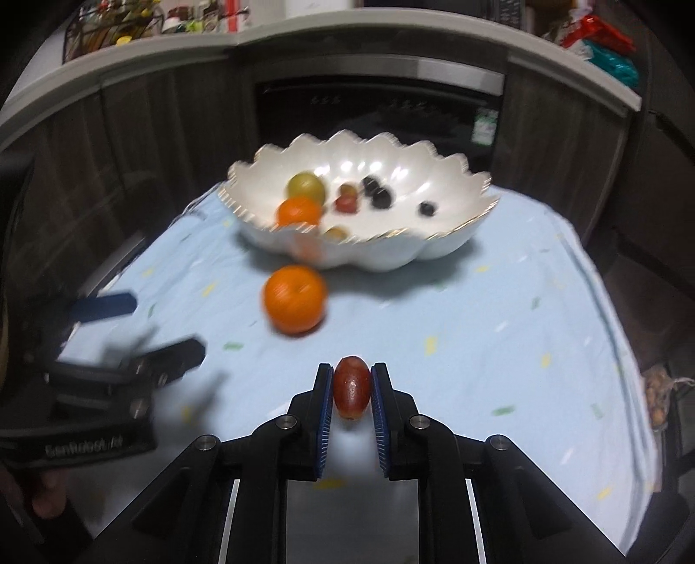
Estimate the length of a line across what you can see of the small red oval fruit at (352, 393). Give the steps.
Physical size ≈ 2.8 cm
Edges: (352, 355), (352, 420)
Size in pixels = 420 − 355 = 65 px
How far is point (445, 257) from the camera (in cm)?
24.8
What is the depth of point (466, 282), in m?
0.223
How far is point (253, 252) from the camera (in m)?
0.250
